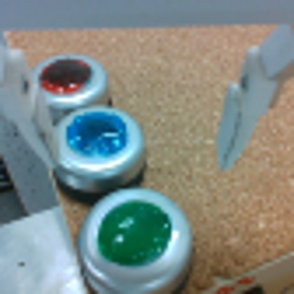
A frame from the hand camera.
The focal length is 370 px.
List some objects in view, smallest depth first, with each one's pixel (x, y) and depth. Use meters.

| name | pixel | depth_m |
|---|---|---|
| green push button | [134, 232] | 0.207 |
| blue push button | [96, 134] | 0.254 |
| red push button | [64, 75] | 0.300 |

